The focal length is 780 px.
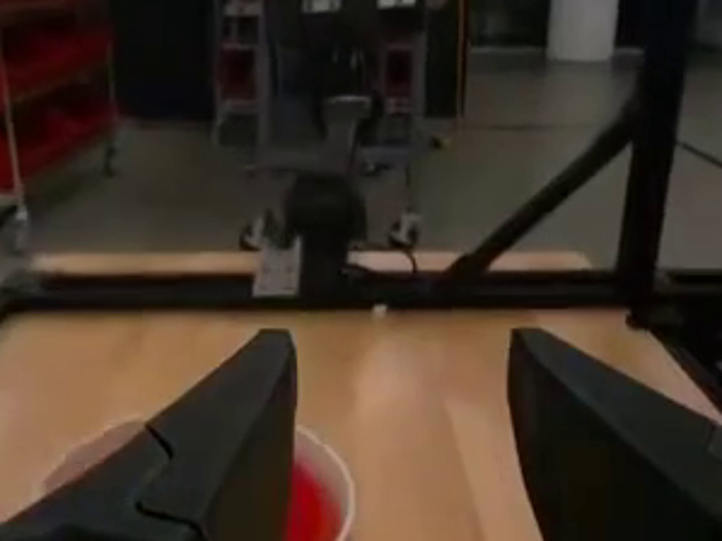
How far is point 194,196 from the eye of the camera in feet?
11.183

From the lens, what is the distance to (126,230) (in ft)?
9.929

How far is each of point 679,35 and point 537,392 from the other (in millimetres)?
818

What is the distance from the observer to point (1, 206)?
10.526ft

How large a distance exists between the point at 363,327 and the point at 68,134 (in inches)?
110.67

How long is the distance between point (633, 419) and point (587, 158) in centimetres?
84.3

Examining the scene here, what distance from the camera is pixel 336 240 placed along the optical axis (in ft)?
2.953

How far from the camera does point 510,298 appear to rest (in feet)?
3.042

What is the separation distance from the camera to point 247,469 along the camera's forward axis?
72 mm

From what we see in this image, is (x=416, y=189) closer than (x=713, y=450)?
No

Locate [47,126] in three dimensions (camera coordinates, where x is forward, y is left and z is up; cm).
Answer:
(318.3, 130.7, 59.8)

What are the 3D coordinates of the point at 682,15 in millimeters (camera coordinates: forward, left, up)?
(798, -330, 263)

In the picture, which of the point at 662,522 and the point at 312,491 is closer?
the point at 662,522

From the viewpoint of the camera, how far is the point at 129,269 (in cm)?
97.2

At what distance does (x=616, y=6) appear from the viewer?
5464mm

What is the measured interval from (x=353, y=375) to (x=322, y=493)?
40.2 centimetres

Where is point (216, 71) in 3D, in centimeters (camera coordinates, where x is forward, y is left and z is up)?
(429.4, 81.2, 111.3)

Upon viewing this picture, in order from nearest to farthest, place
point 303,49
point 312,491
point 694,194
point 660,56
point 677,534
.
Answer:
point 677,534, point 312,491, point 303,49, point 660,56, point 694,194

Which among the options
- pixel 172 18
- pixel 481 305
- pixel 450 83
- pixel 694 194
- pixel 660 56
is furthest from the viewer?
pixel 450 83

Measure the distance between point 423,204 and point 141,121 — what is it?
1.947 meters

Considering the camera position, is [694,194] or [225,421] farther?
[694,194]

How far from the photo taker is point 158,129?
4.517m

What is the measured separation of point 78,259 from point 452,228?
2414 millimetres
